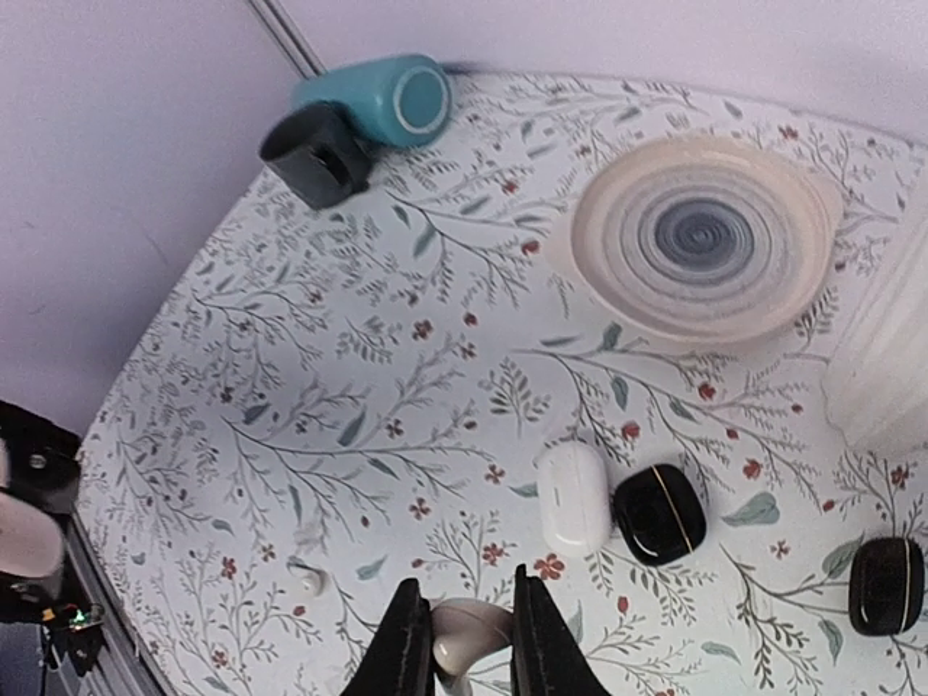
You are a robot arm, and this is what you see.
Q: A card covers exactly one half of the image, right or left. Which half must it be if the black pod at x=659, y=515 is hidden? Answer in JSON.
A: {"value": "right"}
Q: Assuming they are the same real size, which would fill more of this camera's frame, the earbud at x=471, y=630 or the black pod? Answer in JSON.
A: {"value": "the earbud"}
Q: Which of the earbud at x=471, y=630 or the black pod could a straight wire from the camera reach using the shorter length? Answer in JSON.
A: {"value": "the earbud"}
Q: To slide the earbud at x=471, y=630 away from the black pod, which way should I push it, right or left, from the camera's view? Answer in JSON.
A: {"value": "left"}
